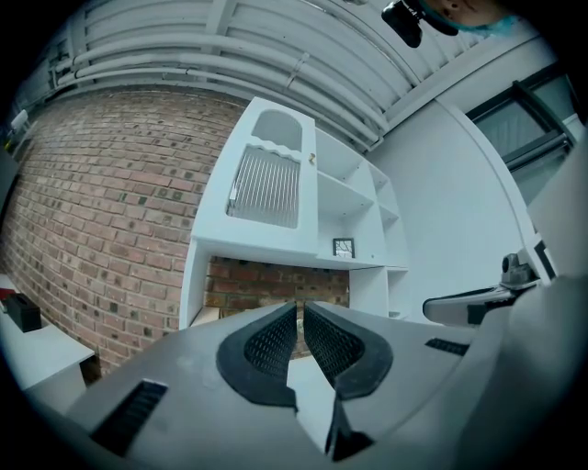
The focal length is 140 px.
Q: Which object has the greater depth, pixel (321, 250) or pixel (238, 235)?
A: pixel (321, 250)
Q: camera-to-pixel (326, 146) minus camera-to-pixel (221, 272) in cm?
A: about 17.5 centimeters
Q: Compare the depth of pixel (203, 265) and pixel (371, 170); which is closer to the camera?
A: pixel (203, 265)
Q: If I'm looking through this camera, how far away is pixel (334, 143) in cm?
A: about 66.5 centimeters
